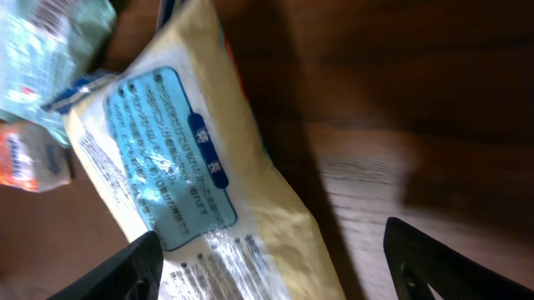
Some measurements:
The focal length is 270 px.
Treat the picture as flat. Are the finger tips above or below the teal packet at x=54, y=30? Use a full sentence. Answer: The finger tips appear below the teal packet at x=54, y=30 in the picture.
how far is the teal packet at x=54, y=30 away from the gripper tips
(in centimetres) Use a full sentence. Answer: The straight-line distance between the gripper tips and the teal packet at x=54, y=30 is 14.7 cm.
